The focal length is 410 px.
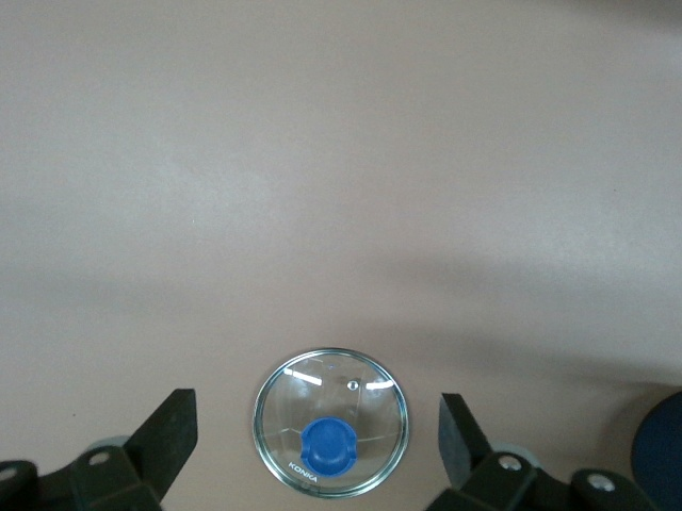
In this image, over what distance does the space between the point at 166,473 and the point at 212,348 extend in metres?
0.34

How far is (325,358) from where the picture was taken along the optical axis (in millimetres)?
455

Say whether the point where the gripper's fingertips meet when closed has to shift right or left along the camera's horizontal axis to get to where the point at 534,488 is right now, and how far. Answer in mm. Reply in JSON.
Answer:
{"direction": "right", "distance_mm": 56}

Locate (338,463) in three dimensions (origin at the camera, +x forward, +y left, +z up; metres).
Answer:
(0.411, 0.006, -0.204)

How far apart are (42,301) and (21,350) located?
6.0cm

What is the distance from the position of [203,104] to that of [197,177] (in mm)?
77

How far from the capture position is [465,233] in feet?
1.47

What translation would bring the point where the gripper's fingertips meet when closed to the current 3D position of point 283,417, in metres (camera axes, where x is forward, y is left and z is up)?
(0.295, 0.057, -0.114)

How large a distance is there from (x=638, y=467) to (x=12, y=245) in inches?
28.62

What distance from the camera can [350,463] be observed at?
0.41 metres

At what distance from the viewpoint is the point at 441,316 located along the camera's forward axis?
453 millimetres

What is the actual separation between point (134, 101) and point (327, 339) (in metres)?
0.33

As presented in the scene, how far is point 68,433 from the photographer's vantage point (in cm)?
46.1

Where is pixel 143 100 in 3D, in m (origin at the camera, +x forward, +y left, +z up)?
(0.435, 0.213, 0.170)

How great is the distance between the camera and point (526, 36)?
0.43m

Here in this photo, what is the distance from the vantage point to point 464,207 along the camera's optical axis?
445mm

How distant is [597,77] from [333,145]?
291 mm

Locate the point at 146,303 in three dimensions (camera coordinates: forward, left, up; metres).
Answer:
(0.451, 0.217, -0.048)

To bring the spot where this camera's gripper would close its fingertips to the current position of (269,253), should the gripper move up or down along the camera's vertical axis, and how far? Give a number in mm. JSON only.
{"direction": "up", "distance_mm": 69}

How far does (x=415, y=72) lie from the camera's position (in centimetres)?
43.5

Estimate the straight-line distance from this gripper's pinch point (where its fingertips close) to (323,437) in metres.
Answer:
0.27

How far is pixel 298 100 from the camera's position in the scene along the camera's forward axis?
0.44 metres
